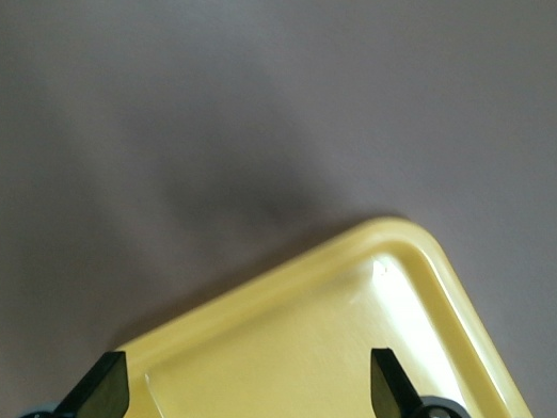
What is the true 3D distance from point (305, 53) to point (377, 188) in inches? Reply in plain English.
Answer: That's roughly 4.5in.
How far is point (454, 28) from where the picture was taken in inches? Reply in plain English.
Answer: Roughly 11.6in from the viewpoint.
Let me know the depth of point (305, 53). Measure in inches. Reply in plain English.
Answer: That's 12.2in.
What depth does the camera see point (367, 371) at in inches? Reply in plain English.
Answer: Depth: 11.7in.
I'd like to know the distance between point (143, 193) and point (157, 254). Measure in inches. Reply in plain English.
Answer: ~1.9in
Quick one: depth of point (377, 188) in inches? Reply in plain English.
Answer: 11.8in from the camera.
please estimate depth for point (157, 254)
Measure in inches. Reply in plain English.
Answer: Roughly 12.6in.
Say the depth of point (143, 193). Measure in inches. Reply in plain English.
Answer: It's about 12.7in away.
